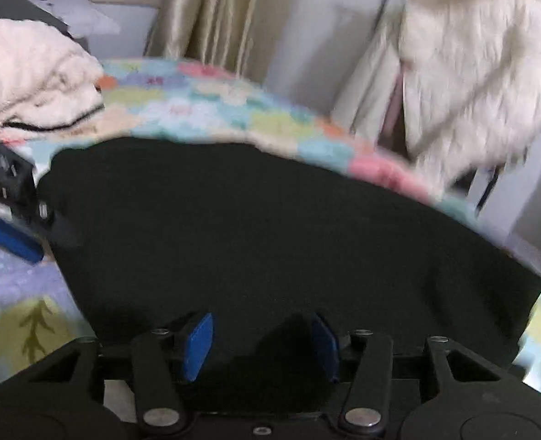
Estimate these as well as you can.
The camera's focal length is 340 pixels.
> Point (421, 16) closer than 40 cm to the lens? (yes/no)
No.
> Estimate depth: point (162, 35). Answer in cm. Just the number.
101.9
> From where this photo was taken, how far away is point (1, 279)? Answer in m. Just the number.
0.173
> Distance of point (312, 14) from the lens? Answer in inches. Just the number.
51.1
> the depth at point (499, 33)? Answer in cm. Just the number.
59.8
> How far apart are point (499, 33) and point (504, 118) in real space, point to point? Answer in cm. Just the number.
22.9
